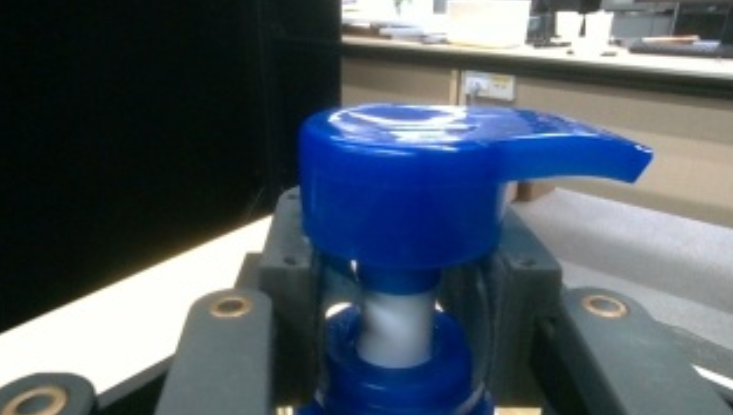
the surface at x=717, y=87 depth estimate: 94.4 centimeters
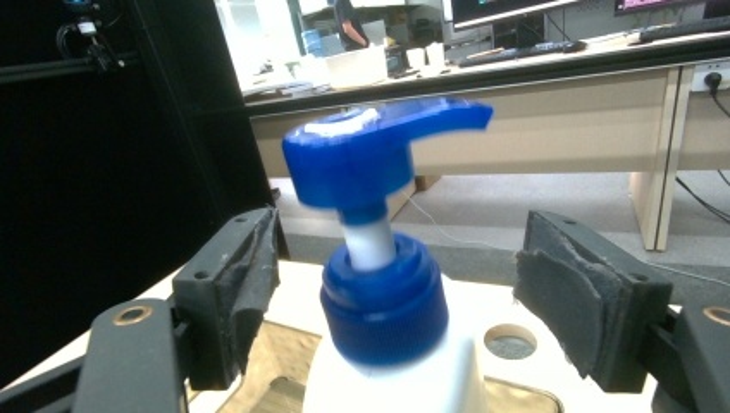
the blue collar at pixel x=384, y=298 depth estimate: 9.9 centimeters
